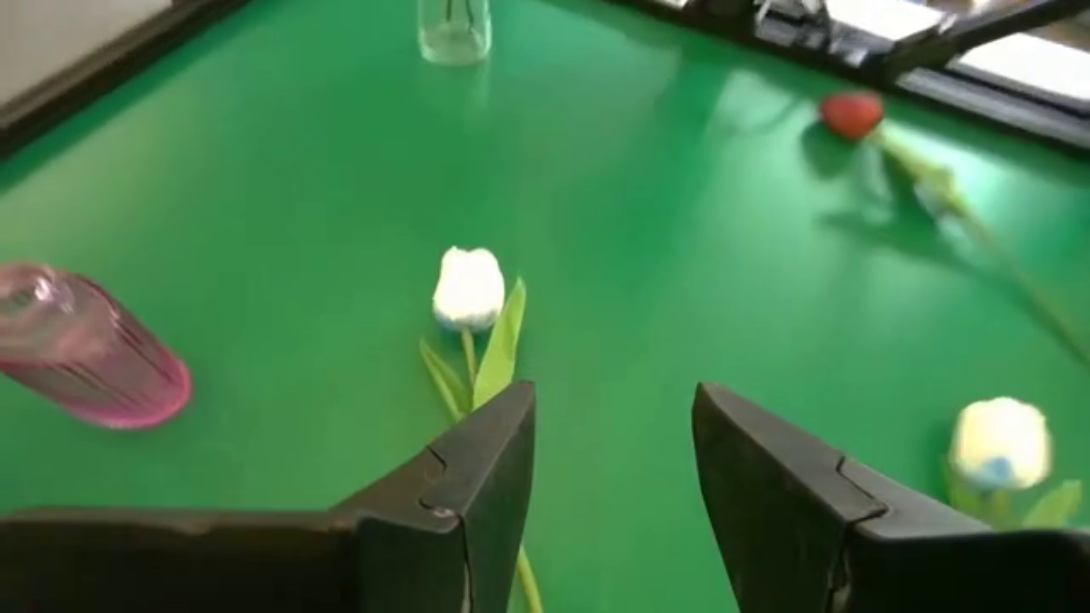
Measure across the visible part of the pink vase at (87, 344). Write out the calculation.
Physical span ≈ 4.4 cm
Edge pixels: (54, 401), (113, 300)
Apparent span = sqrt((113 - 54)^2 + (401 - 300)^2) = 117 px
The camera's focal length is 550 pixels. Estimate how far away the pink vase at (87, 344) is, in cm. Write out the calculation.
Depth = focal length * physical span / apparent span = 550 * 4.4 / 117 = 20.7 cm
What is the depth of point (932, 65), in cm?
48.6
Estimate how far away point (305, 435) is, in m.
0.269
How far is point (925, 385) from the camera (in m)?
0.323
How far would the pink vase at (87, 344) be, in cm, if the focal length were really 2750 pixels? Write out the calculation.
Depth = focal length * physical span / apparent span = 2750 * 4.4 / 117 = 103.4 cm
